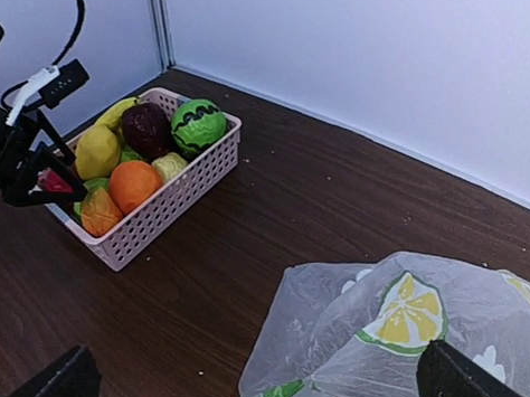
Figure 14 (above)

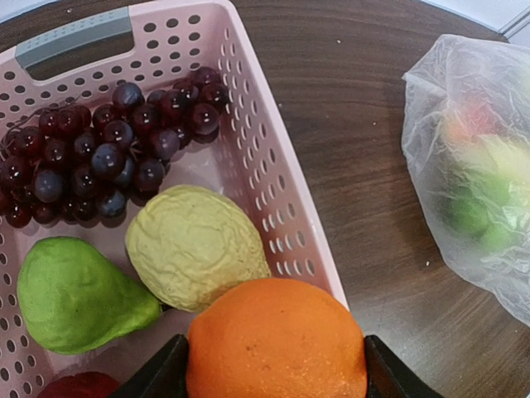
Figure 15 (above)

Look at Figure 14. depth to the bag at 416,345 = 6.4 inches
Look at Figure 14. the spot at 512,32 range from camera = 17.0 inches
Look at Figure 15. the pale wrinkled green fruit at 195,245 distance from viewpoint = 5.0 inches
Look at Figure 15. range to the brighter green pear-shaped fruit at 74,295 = 4.4 inches
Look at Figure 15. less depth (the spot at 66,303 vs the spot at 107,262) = the spot at 66,303
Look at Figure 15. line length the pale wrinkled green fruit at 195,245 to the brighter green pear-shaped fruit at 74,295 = 2.8 inches
